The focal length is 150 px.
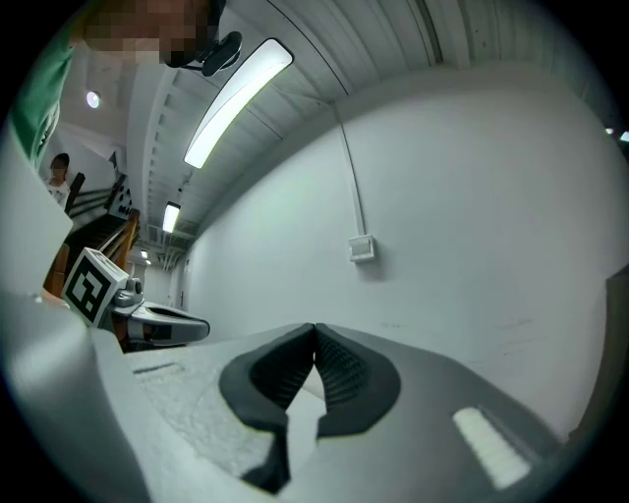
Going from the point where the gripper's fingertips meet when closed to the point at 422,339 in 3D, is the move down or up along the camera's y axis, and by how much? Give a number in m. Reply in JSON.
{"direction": "down", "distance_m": 0.222}

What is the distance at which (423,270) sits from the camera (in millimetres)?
412

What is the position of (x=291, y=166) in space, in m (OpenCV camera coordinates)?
(-0.185, -0.616, 1.005)

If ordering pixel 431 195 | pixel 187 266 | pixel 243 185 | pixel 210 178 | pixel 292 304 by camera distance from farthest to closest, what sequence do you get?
1. pixel 187 266
2. pixel 210 178
3. pixel 243 185
4. pixel 292 304
5. pixel 431 195

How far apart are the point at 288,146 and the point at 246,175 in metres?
0.72

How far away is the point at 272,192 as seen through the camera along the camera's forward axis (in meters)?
1.05

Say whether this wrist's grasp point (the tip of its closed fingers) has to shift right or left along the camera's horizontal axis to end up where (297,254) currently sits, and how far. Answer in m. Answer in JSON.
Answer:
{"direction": "left", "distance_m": 0.090}

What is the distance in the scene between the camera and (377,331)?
442 mm

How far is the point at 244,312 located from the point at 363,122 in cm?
143.9

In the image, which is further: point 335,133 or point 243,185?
point 243,185

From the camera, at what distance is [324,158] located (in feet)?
2.66

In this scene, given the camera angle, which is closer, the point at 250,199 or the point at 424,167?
the point at 424,167

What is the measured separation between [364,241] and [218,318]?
140.3 cm

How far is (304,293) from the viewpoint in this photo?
0.66m

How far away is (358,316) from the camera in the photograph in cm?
49.5

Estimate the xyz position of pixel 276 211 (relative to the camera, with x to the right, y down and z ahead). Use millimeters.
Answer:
(-265, -253, 950)

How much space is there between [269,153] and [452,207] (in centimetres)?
158.6

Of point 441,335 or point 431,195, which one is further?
point 431,195

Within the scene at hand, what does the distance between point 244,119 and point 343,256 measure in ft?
5.07

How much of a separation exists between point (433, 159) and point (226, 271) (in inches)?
62.89

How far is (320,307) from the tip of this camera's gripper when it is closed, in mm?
519

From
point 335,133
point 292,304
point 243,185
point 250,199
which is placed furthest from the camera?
point 243,185

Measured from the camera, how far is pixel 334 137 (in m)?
0.81

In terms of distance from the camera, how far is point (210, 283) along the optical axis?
4.668ft

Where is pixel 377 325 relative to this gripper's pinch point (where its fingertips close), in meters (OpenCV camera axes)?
(0.214, 0.203, 0.341)

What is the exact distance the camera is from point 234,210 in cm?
145.6

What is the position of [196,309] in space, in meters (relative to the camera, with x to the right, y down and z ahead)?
(-1.684, 0.844, 1.656)
